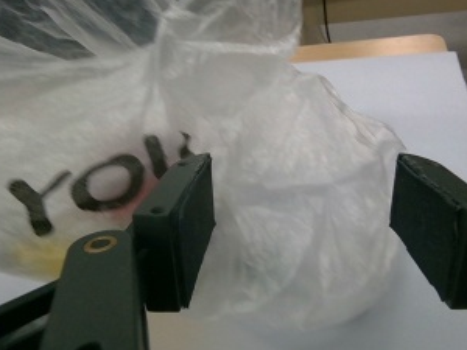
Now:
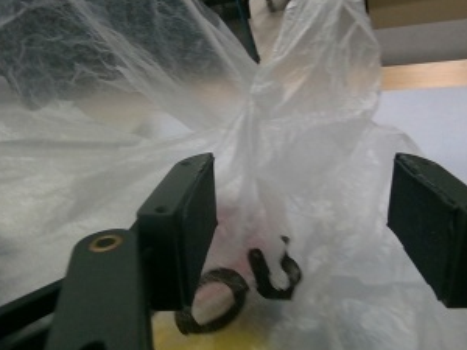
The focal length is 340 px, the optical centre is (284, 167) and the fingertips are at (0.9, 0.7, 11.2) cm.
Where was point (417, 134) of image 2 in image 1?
[348, 94]
